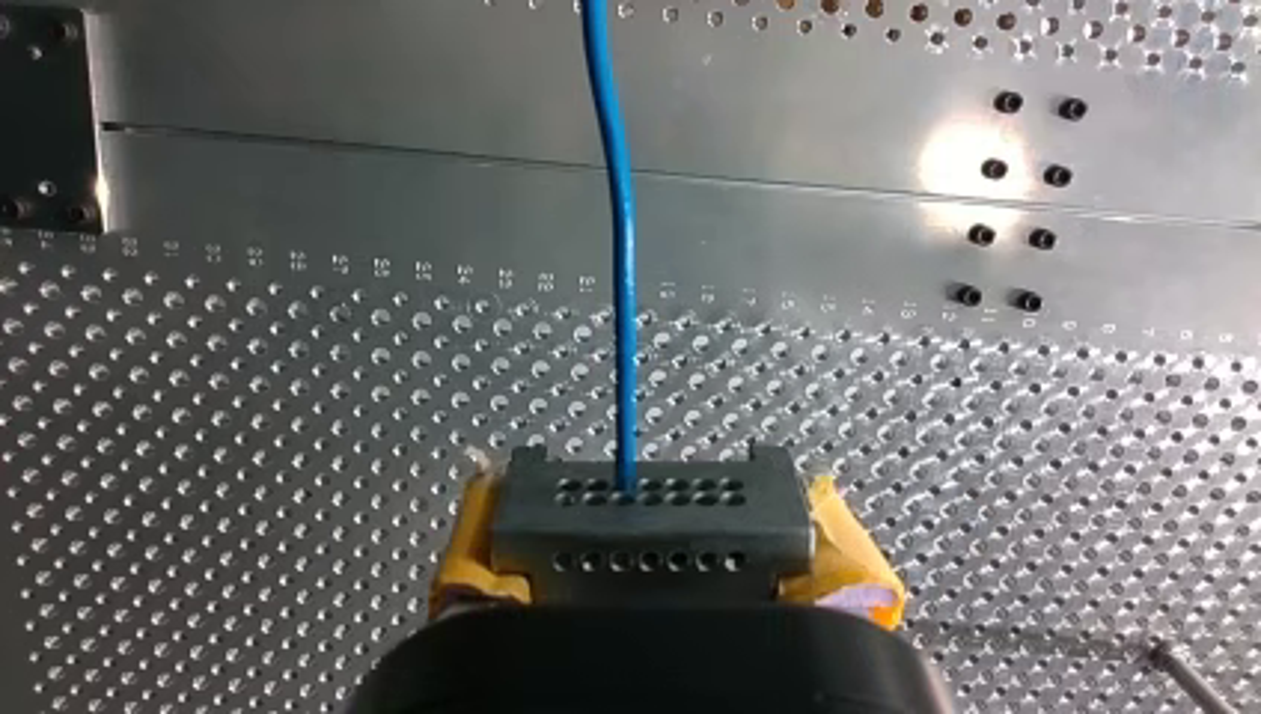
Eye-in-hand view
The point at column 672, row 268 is 0.00 metres above the table.
